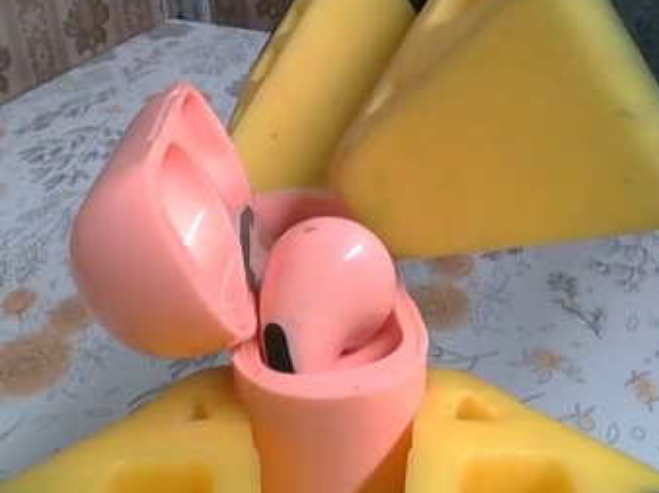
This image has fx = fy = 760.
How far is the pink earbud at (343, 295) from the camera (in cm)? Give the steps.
Real size ≈ 1.5 cm
Endpoints: (260, 295), (396, 295)
Apparent size = 396 - 260 = 136 px
Distance = focal length * real size / apparent size = 760 * 1.5 / 136 = 8.4 cm
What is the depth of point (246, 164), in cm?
15.1
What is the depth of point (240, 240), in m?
0.09
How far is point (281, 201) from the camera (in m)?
0.12
